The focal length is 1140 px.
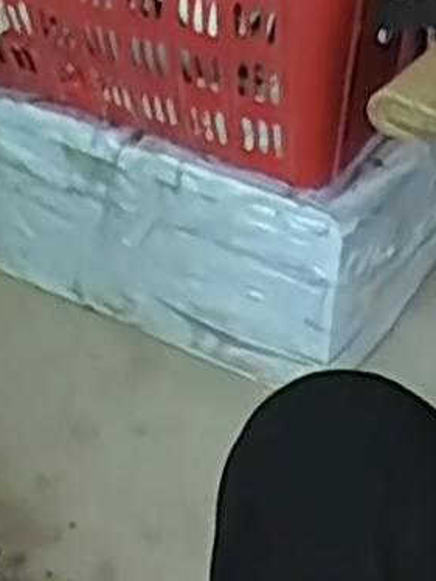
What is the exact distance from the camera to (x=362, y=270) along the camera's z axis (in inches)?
41.57

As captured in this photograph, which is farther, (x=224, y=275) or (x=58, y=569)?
(x=224, y=275)

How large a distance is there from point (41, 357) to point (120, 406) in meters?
0.101

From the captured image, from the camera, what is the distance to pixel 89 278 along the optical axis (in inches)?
47.82

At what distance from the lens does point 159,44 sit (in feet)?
3.191

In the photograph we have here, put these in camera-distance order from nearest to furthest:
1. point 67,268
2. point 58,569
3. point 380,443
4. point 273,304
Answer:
point 380,443 → point 58,569 → point 273,304 → point 67,268

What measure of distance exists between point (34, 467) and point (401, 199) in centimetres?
43.5

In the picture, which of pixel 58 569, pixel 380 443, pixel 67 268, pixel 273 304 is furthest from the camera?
pixel 67 268

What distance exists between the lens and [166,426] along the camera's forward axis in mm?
1100

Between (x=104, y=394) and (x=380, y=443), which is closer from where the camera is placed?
(x=380, y=443)

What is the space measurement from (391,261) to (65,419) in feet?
1.149

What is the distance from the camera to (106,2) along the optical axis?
0.975m

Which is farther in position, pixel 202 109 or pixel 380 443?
pixel 202 109

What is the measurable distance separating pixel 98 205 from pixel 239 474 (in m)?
0.658

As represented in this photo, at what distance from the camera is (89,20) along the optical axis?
100.2 cm

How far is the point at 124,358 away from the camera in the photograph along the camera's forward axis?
1137 millimetres

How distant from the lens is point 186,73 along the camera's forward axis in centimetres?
98.1

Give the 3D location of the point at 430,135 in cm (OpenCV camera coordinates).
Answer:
(11.2, -8.2, 61.2)

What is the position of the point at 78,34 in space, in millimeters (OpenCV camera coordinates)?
(-124, -226, 1026)

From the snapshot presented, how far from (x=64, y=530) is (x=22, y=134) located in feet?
1.264

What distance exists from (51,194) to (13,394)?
204 mm

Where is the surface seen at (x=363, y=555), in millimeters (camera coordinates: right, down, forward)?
(62, 114, 484)

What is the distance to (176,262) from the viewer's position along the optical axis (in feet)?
3.728
